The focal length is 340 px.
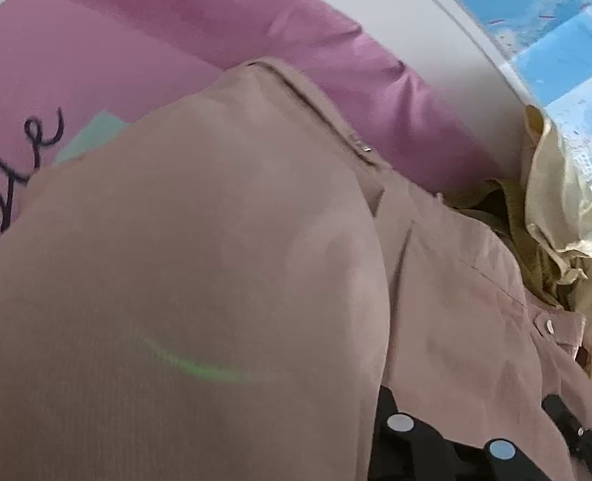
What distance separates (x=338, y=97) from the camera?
28.6 centimetres

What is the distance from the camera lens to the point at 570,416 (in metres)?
0.158

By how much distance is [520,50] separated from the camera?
0.774ft

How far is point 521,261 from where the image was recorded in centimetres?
28.7

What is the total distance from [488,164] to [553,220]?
0.096 metres

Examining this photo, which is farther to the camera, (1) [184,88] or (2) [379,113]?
(2) [379,113]

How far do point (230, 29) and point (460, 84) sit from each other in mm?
221

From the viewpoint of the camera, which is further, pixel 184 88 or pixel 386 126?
pixel 386 126

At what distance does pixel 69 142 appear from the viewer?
0.418 ft

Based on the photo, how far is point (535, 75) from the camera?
248 mm

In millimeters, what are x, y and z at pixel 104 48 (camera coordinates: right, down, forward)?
(-124, -128, 169)

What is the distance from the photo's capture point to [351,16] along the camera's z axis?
0.255m

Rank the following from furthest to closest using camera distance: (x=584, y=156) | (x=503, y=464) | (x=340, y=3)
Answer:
1. (x=584, y=156)
2. (x=340, y=3)
3. (x=503, y=464)

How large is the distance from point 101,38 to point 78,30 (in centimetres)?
2.2

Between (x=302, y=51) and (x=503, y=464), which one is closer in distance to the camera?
(x=503, y=464)

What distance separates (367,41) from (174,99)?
181 millimetres

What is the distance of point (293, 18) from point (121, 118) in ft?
0.595

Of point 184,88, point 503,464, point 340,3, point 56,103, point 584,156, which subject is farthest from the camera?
point 584,156

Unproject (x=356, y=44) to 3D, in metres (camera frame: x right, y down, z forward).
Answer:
(0.050, -0.173, 0.260)

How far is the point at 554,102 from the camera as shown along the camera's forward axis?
26.2 centimetres

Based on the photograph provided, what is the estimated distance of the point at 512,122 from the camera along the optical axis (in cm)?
29.6

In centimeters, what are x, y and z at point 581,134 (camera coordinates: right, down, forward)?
(32.4, -13.4, 27.5)

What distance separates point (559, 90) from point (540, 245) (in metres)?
0.169
